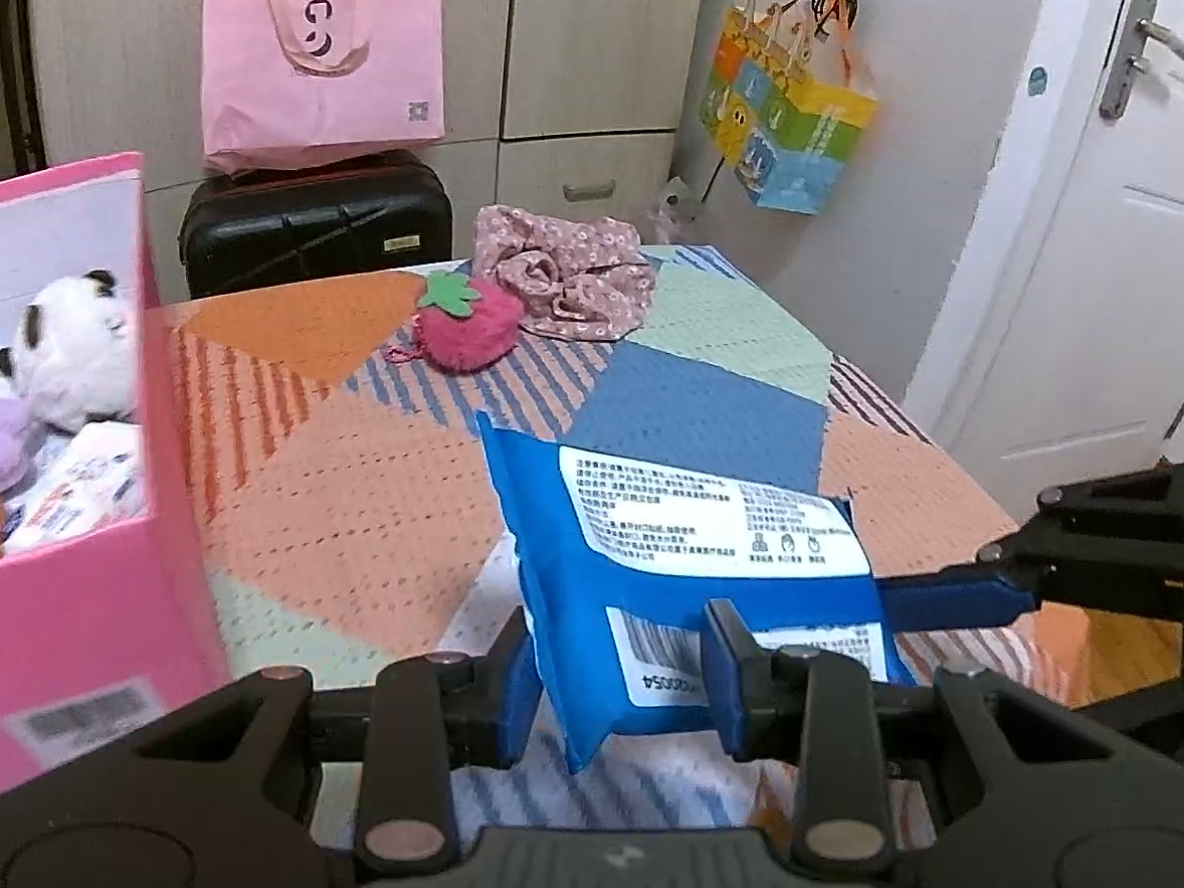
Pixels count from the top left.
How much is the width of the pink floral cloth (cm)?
10.8
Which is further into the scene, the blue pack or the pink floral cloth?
pink floral cloth
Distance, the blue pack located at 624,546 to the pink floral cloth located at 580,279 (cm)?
28.9
